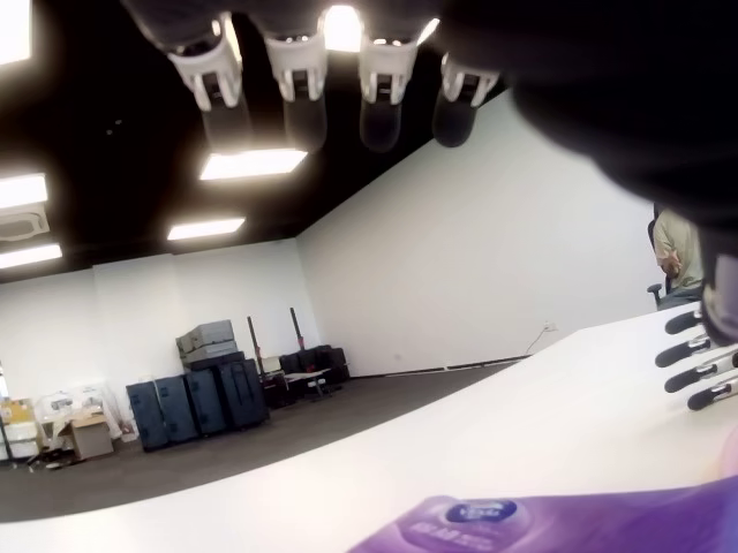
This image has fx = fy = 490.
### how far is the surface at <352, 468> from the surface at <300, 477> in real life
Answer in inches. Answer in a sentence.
The distance of the surface at <300, 477> from the surface at <352, 468> is about 2.2 in.

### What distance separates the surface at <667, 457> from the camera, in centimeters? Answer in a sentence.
In this image, the depth of the surface at <667, 457> is roughly 23.3 cm.

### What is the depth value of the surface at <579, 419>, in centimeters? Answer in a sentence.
In this image, the depth of the surface at <579, 419> is roughly 38.7 cm.

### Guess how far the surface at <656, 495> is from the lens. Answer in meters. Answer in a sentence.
The surface at <656, 495> appears at a camera distance of 0.192 m.

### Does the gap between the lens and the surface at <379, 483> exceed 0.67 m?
nope

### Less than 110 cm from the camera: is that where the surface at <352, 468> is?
yep

